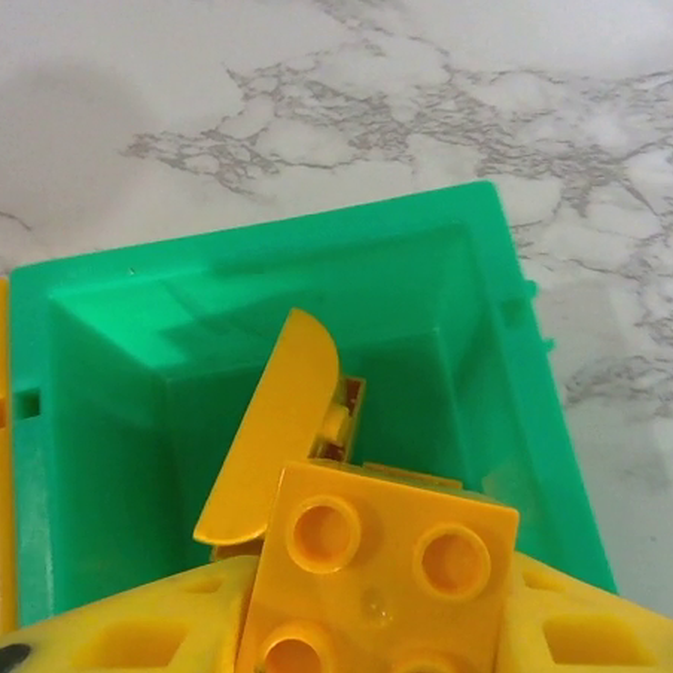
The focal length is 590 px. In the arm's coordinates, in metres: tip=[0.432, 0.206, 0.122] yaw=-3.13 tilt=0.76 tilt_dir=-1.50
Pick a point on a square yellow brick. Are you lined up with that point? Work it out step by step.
Square yellow brick: pixel (383, 596)
Where the gripper would land if lowered straight down: (363, 588)
Offset right in the picture ~ 0.003 m
Offset up in the picture ~ 0.000 m
Picture right, in the arm's axes = (cos(yaw), sin(yaw)) = (cos(-3.13), sin(-3.13)) = (-1.000, -0.012)
Picture up, in the arm's axes = (-sin(yaw), cos(yaw)) = (0.012, -1.000)
Move = offset right * picture right + offset up * picture up = 0.003 * (-1.000, -0.012) + 0.000 * (0.012, -1.000) = (-0.003, 0.000) m
Goal = tip + move = (0.432, 0.206) + (-0.003, 0.000) = (0.429, 0.206) m
Distance to move = sqrt((-0.003)**2 + 0.000**2) = 0.003 m
Lined up (within 0.02 m)? 0.003 < 0.02, so yes
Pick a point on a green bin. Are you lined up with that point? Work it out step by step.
Green bin: pixel (106, 395)
Where the gripper would land if lowered straight down: (363, 588)
Offset right in the picture ~ -0.072 m
Offset up in the picture ~ 0.046 m
Picture right, in the arm's axes = (cos(yaw), sin(yaw)) = (cos(-3.13), sin(-3.13)) = (-1.000, -0.012)
Picture up, in the arm's axes = (-sin(yaw), cos(yaw)) = (0.012, -1.000)
Move = offset right * picture right + offset up * picture up = -0.072 * (-1.000, -0.012) + 0.046 * (0.012, -1.000) = (0.073, -0.045) m
Goal = tip + move = (0.432, 0.206) + (0.073, -0.045) = (0.505, 0.161) m
Distance to move = sqrt(0.073**2 + (-0.045)**2) = 0.086 m
Lined up (within 0.02 m)? 0.086 >= 0.02, so no
